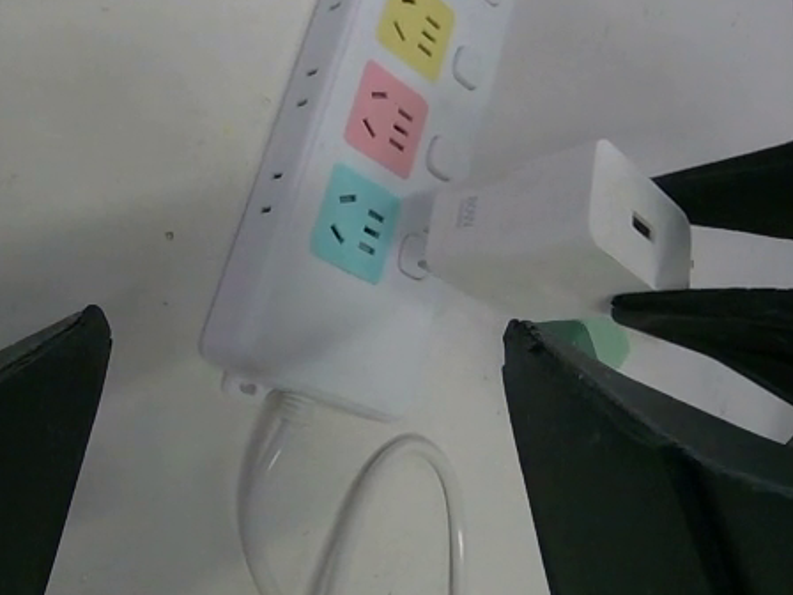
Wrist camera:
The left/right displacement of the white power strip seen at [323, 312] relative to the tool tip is 3 mm right.
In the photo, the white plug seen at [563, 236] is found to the right of the gripper.
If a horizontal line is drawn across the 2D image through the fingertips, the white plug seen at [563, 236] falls above it.
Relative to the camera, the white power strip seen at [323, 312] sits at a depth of 235 mm.
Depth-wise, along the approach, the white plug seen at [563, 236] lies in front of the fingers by 33 mm.
